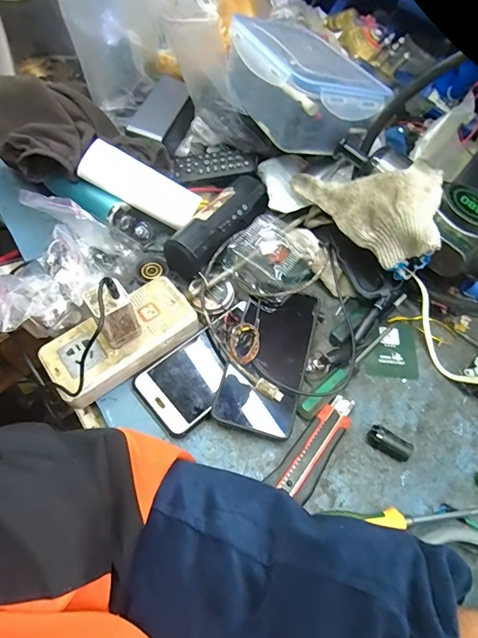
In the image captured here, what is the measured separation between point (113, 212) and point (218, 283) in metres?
0.150

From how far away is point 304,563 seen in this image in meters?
0.224

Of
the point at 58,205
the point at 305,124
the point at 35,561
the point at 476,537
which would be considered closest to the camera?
the point at 35,561

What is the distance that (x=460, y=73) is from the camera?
22.51 inches

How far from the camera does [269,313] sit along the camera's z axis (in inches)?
18.52

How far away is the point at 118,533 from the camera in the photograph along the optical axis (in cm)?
24.9

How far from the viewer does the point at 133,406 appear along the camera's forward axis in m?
0.406

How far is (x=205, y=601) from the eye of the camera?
0.747ft

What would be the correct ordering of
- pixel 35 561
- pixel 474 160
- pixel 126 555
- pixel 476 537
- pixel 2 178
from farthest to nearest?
pixel 2 178 → pixel 474 160 → pixel 476 537 → pixel 126 555 → pixel 35 561

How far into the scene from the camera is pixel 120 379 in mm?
398

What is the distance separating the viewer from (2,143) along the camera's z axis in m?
0.454

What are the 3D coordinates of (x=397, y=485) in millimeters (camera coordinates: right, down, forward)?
(143, 151, 366)

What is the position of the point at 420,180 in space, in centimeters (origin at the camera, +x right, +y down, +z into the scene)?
(17.7, -13.5, 39.6)

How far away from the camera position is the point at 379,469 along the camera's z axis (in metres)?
0.373

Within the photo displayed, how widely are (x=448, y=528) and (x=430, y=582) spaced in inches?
5.63

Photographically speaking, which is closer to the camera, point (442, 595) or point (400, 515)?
point (442, 595)

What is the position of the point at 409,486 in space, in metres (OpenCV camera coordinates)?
(0.154, 0.151, 0.366)

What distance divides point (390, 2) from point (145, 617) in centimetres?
82.0

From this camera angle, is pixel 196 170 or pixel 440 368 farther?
pixel 196 170

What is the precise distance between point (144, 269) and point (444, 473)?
36.5 cm

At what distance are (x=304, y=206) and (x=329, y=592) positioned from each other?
14.95 inches

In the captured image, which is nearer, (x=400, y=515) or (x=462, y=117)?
(x=400, y=515)

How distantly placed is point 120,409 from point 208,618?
0.220 m
